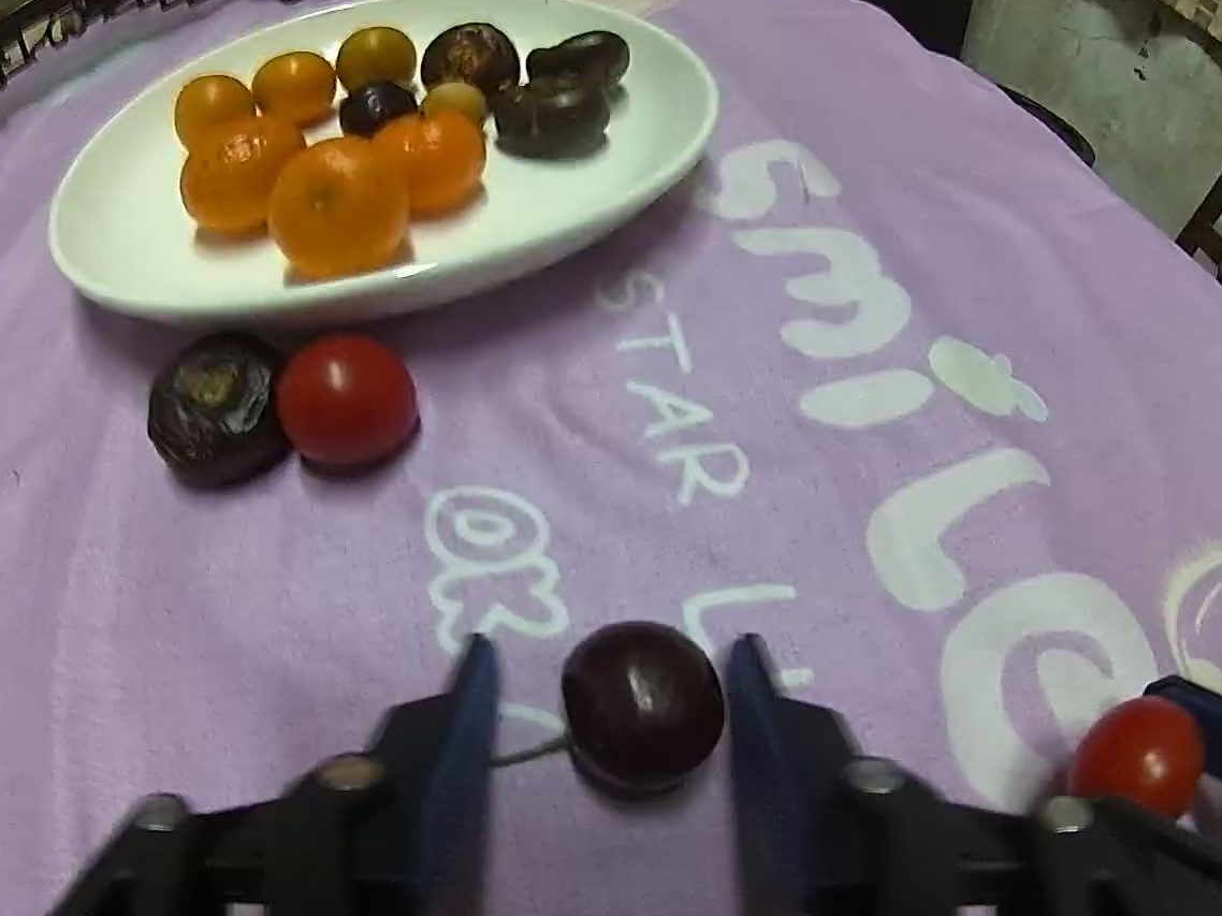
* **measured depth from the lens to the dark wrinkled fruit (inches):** 5
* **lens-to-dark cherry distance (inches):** 4
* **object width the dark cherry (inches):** 1
